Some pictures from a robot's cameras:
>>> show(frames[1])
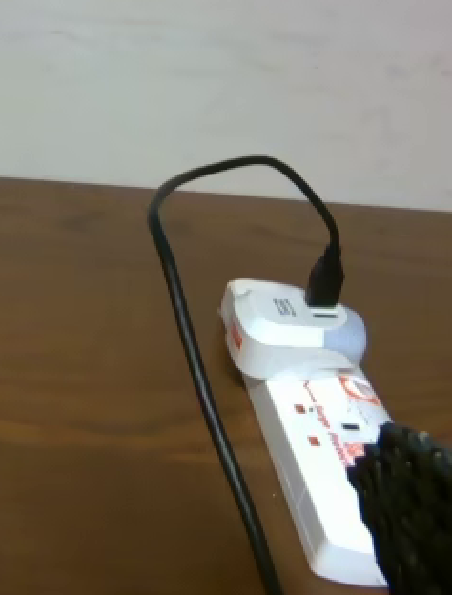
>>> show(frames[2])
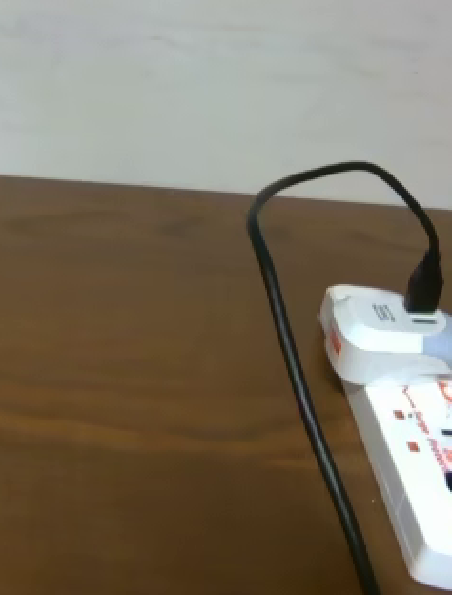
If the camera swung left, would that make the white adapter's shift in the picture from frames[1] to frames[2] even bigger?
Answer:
Yes
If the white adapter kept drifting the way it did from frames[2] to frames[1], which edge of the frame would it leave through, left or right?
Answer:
Left
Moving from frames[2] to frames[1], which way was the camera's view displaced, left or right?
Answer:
Right
